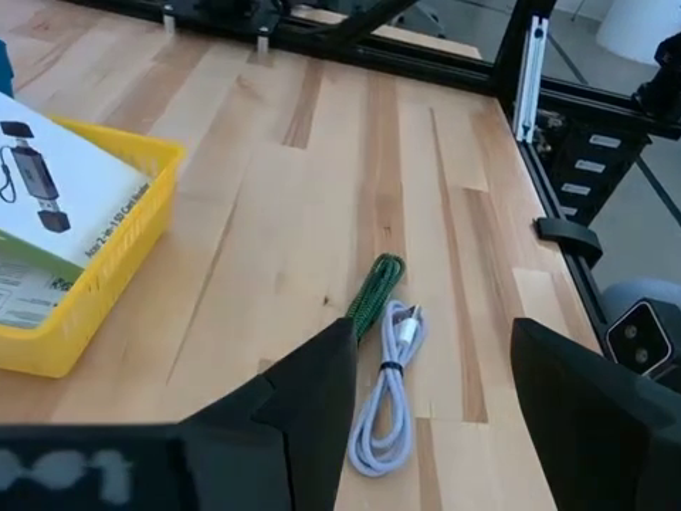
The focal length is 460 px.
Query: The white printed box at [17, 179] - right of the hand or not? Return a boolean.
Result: False
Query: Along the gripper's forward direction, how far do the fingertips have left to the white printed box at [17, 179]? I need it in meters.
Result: Looks like 0.138 meters.
